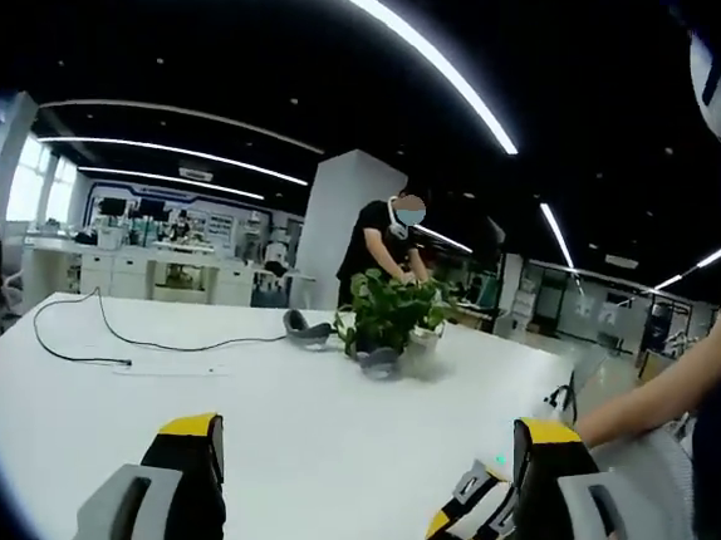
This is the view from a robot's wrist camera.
the surface at (379, 285) z distance from camera: 0.8 m
farther target (the surface at (244, 286), the surface at (466, 118)): The surface at (244, 286)
distant one of the surface at (177, 161), the surface at (230, 319): The surface at (177, 161)
estimated depth of the surface at (582, 279): 4.2 m
the surface at (236, 222) distance from viewpoint: 5.1 m
